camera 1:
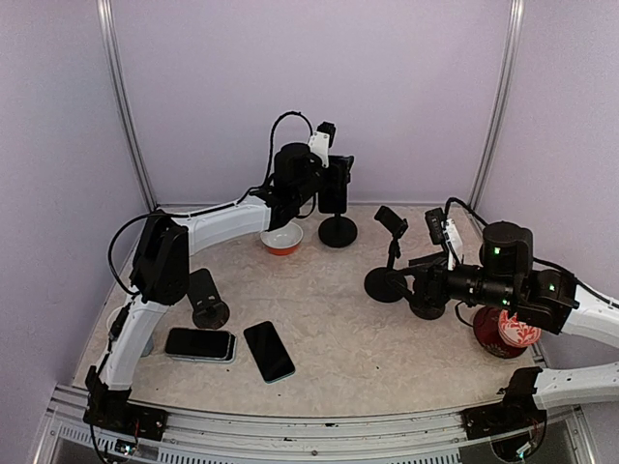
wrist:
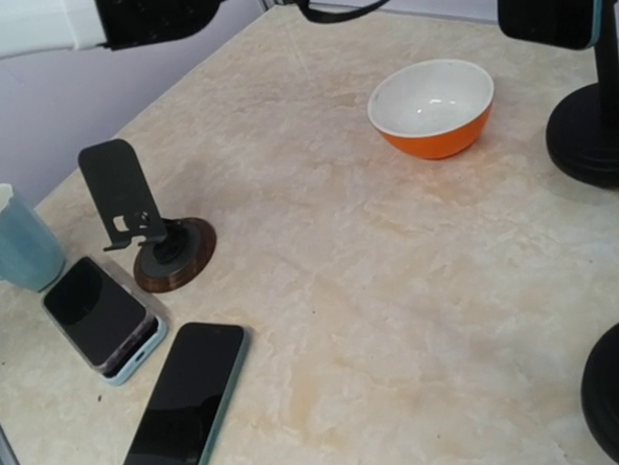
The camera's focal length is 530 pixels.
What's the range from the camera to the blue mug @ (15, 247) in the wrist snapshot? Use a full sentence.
The blue mug @ (15, 247) in the wrist snapshot is at a depth of 527 millimetres.
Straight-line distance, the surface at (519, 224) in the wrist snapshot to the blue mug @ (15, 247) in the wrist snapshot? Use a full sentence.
A straight line from the surface at (519, 224) in the wrist snapshot to the blue mug @ (15, 247) in the wrist snapshot would be 497 millimetres long.
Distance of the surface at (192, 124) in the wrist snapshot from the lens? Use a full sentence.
The range from the camera to the surface at (192, 124) in the wrist snapshot is 705 millimetres.
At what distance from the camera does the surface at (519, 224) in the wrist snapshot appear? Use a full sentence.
Judging by eye, the surface at (519, 224) in the wrist snapshot is 414 millimetres from the camera.
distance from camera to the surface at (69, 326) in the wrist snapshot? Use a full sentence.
The depth of the surface at (69, 326) in the wrist snapshot is 487 millimetres.
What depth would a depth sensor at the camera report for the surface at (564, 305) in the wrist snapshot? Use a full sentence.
The surface at (564, 305) in the wrist snapshot lies at roughly 353 millimetres from the camera.
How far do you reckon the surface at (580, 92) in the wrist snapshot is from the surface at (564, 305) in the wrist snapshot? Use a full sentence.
The surface at (580, 92) in the wrist snapshot and the surface at (564, 305) in the wrist snapshot sit about 205 millimetres from each other.
